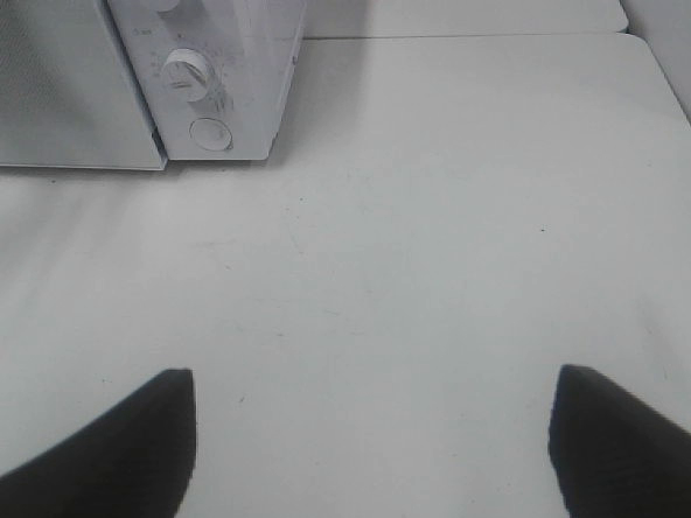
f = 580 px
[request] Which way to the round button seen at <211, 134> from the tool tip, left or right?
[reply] left
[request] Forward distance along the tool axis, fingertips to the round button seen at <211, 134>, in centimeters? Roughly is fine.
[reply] 42
